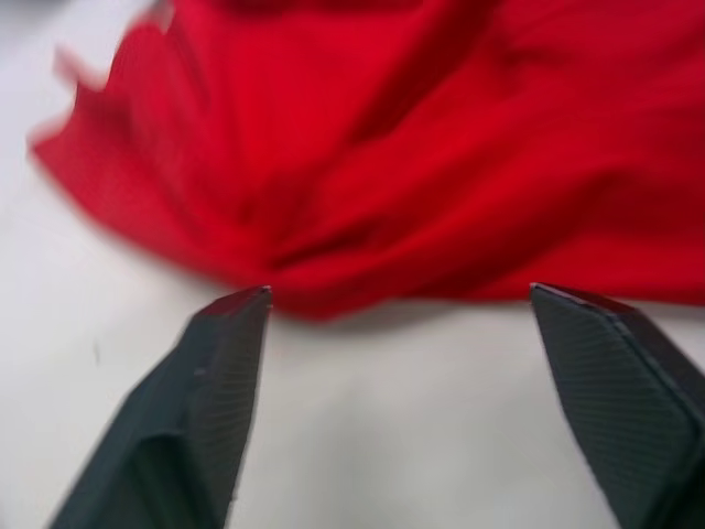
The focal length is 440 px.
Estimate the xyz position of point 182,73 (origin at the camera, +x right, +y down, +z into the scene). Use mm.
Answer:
(-76, -85, 191)

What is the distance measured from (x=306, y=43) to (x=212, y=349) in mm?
166

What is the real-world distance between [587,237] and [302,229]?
88mm

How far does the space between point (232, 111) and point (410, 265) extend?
102 millimetres

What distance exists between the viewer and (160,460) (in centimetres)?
5.7

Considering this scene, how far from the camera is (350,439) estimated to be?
0.397 ft

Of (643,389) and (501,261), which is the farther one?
(501,261)

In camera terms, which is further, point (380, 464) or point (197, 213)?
point (197, 213)

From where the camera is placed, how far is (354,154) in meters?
0.157

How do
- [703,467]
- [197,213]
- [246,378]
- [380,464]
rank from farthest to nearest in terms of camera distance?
[197,213] → [380,464] → [246,378] → [703,467]

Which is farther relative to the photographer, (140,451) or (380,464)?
(380,464)

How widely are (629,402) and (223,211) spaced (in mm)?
134

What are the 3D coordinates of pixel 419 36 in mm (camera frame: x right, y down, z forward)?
(25, -85, 162)

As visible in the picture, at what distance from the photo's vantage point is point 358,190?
0.484 feet

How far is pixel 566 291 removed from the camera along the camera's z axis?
9.1cm

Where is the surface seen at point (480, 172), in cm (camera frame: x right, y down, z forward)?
(4.1, -2.9, 13.9)

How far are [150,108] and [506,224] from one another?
0.518ft

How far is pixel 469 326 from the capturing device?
0.127 m

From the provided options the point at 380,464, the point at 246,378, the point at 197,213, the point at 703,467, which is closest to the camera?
the point at 703,467

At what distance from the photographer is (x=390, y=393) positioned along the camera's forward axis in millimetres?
126

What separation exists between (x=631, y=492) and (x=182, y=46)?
22.5 cm

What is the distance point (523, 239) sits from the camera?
127 millimetres

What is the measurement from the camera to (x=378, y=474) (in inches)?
4.51
